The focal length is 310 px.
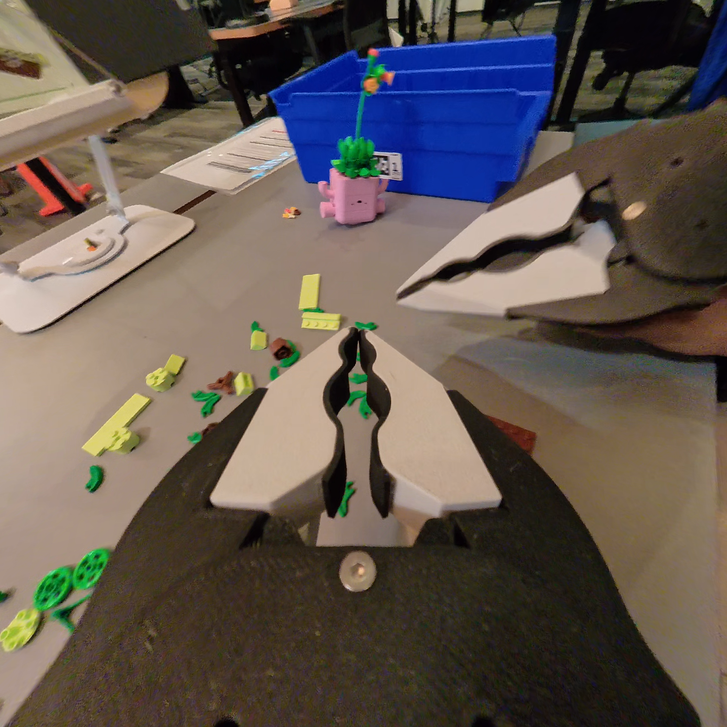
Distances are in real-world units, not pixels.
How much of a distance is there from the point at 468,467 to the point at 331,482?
0.107ft

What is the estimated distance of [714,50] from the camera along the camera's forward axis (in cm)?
119.2

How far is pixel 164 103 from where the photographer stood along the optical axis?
3718mm

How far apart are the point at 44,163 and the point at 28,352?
1761mm

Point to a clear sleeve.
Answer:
(240, 157)

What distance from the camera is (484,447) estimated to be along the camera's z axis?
7.7 centimetres

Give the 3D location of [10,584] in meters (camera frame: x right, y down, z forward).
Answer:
(-0.197, 0.124, 0.170)

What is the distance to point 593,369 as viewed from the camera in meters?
0.209

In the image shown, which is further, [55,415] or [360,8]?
[360,8]

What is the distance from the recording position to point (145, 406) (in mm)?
234

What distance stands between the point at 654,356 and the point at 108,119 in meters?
0.497

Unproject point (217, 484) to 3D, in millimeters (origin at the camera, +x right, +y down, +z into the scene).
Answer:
(-32, 27, 68)

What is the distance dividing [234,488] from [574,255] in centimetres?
16.4

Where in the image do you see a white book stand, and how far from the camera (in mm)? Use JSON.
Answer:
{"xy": [90, 251], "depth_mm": 367}

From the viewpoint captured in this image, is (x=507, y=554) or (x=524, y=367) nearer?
(x=507, y=554)

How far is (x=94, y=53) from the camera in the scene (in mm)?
271

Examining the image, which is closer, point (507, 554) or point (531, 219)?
point (507, 554)

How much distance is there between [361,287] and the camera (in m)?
0.290

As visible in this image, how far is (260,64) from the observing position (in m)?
2.013
